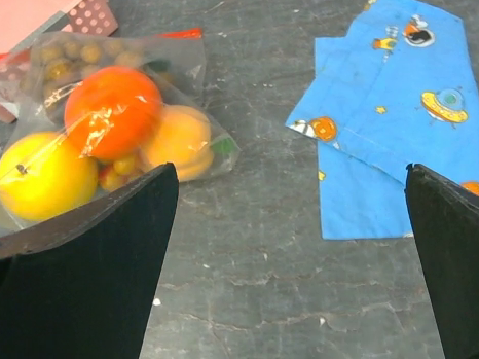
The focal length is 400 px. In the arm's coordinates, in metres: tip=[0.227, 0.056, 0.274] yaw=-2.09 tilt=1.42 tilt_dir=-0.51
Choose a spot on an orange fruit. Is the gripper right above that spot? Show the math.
Orange fruit: at (113, 109)
Where the gripper would land: (312, 284)
Gap right in the picture ≈ -0.162 m
Gap up in the picture ≈ 0.123 m
Picture right, in the arm's axes = (cos(yaw), sin(yaw)) = (cos(-2.09), sin(-2.09)) = (-0.496, -0.868)
Picture up, in the arm's axes = (-sin(yaw), cos(yaw)) = (0.868, -0.496)
Move = gap right × picture right + gap up × picture up = -0.162 × (-0.496, -0.868) + 0.123 × (0.868, -0.496) = (0.187, 0.080) m
Goal = tip + move = (0.227, 0.056) + (0.187, 0.080) = (0.414, 0.136) m
Distance to move = √(0.187² + 0.080²) = 0.203 m
Lined up (within 0.02 m)? 0.203 ≥ 0.02, so no
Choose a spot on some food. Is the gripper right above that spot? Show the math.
Food: at (44, 179)
Where the gripper would land: (312, 284)
Gap right in the picture ≈ -0.218 m
Gap up in the picture ≈ 0.069 m
Picture right, in the arm's axes = (cos(yaw), sin(yaw)) = (cos(-2.09), sin(-2.09)) = (-0.496, -0.868)
Picture up, in the arm's axes = (-sin(yaw), cos(yaw)) = (0.868, -0.496)
Move = gap right × picture right + gap up × picture up = -0.218 × (-0.496, -0.868) + 0.069 × (0.868, -0.496) = (0.168, 0.155) m
Goal = tip + move = (0.227, 0.056) + (0.168, 0.155) = (0.395, 0.211) m
Distance to move = √(0.168² + 0.155²) = 0.229 m
Lined up (within 0.02 m)? 0.229 ≥ 0.02, so no
